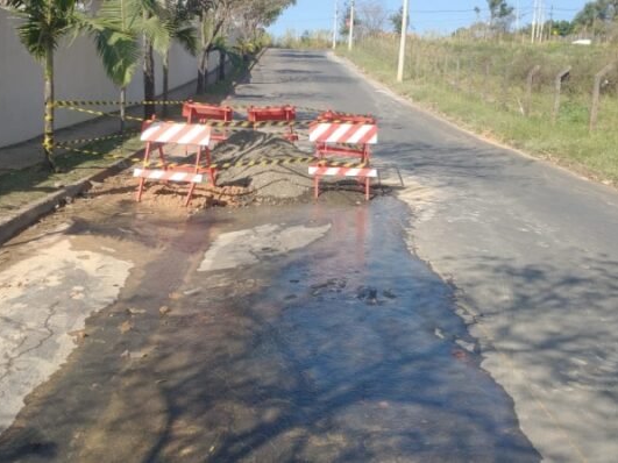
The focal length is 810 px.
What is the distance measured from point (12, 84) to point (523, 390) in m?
12.4

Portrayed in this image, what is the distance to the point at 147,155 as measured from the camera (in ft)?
37.2

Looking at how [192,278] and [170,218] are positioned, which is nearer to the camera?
[192,278]

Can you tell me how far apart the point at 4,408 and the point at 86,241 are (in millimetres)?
4280

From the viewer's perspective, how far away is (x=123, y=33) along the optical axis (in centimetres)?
1243

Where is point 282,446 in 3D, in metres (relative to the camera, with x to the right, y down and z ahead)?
(-0.14, 1.13, 4.26)

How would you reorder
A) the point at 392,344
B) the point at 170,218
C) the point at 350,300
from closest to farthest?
1. the point at 392,344
2. the point at 350,300
3. the point at 170,218

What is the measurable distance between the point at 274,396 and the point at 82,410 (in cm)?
113

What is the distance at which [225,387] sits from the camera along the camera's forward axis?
5024 millimetres

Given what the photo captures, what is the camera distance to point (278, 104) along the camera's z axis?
28134 millimetres

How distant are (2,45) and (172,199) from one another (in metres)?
5.69

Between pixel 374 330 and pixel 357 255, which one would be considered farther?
pixel 357 255

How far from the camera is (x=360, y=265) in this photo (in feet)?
26.4

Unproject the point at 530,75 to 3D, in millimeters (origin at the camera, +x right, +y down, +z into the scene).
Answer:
(6480, -4588, 23808)

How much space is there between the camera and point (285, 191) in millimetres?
11756

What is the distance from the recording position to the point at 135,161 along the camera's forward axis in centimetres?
1457

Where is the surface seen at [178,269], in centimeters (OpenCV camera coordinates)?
(-127, 37, 792)

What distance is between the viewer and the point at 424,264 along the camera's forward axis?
8101 mm

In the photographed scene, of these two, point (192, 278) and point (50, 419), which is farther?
point (192, 278)

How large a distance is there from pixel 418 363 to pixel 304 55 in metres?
76.1

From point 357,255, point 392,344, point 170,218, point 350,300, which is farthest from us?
point 170,218

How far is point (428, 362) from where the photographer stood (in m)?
5.51

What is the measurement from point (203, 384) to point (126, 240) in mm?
4276
